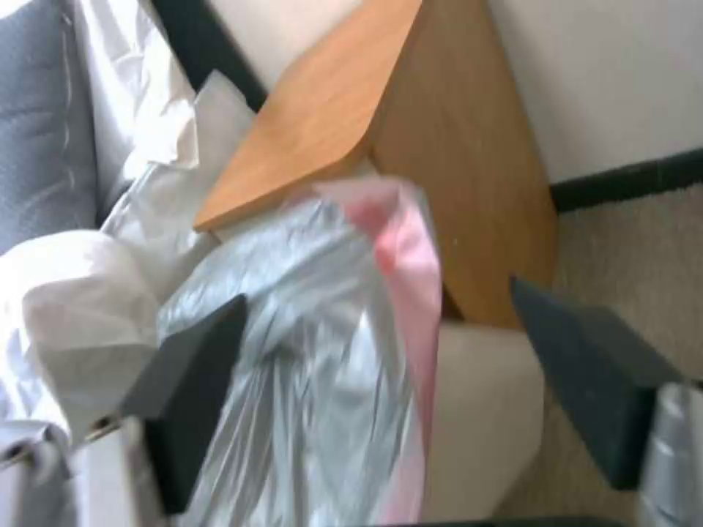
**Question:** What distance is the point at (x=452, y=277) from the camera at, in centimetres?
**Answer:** 39.6 centimeters

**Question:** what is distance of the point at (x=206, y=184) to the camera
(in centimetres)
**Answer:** 66.7 centimeters

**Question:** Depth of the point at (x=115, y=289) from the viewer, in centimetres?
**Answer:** 46.5 centimeters

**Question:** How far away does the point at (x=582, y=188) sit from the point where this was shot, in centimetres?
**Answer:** 63.0 centimeters

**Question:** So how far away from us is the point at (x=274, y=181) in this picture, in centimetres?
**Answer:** 39.9 centimeters

